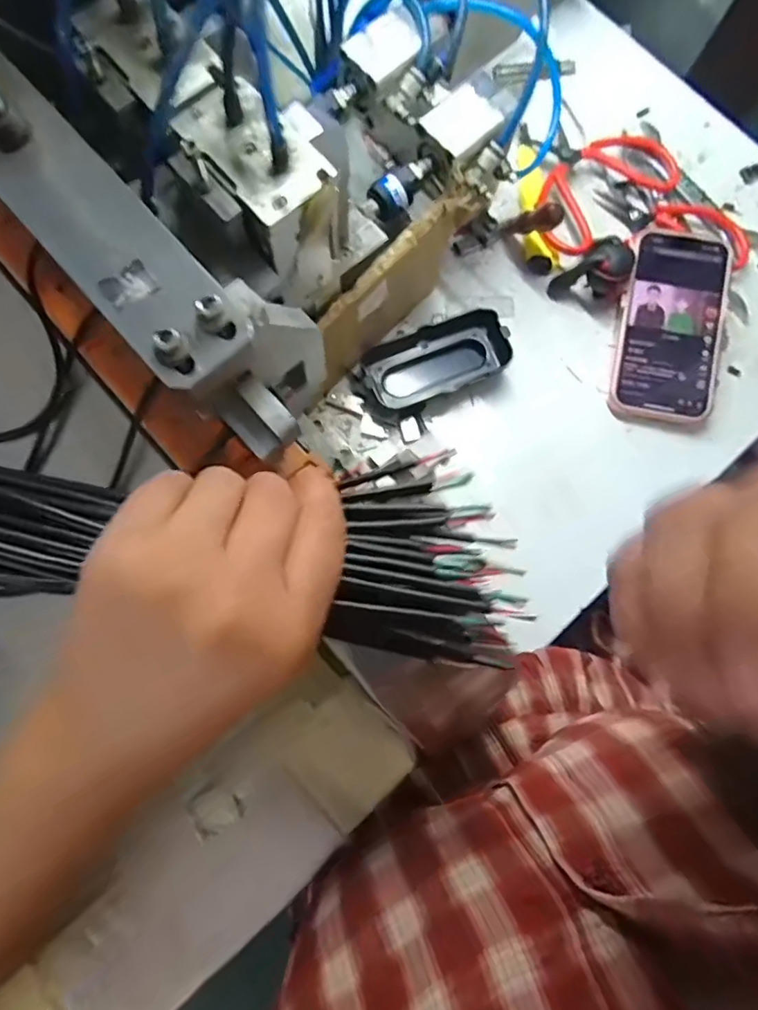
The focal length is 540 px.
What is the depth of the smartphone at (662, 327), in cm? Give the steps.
Opposite edges: (684, 234), (657, 421)
Real size parallel to the image plane ≈ 14.8 cm
Size in pixels = sqrt((684 - 657)^2 + (421 - 234)^2) = 189 px
Depth = focal length * real size / size in pixels = 540 * 14.8 / 189 = 42.3 cm
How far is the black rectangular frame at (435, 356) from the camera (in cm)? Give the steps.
Opposite edges: (361, 394), (505, 329)
Real size parallel to the image plane ≈ 12.2 cm
Size in pixels = sqrt((505 - 361)^2 + (394 - 329)^2) = 158 px
Depth = focal length * real size / size in pixels = 540 * 12.2 / 158 = 41.7 cm
